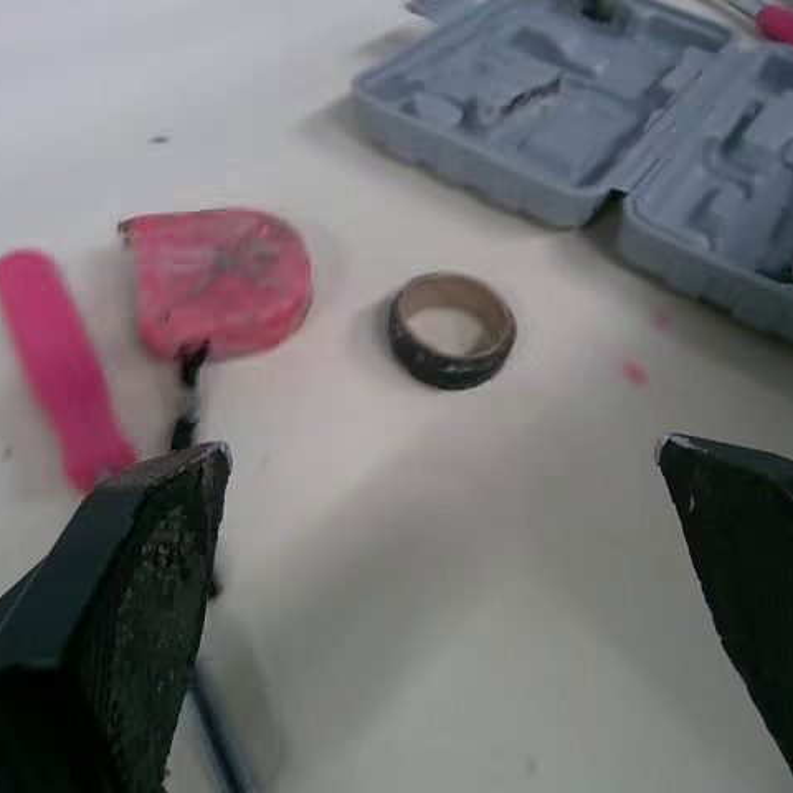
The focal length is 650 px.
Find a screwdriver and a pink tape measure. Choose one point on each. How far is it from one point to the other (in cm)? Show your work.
Screwdriver: pixel (60, 362), depth ≈ 18.5 cm
Pink tape measure: pixel (218, 280), depth ≈ 20.3 cm
Offset across the image ≈ 4.9 cm
Depth offset = 20.3 - 18.5 = 1.8 cm
Distance = sqrt(offset across the image^2 + depth offset^2) = sqrt(4.9^2 + 1.8^2) = 5.2 cm
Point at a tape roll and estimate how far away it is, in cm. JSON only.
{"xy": [451, 329], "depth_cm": 21.2}
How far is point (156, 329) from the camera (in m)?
0.189
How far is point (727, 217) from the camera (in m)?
0.241
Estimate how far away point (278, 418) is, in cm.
18.6
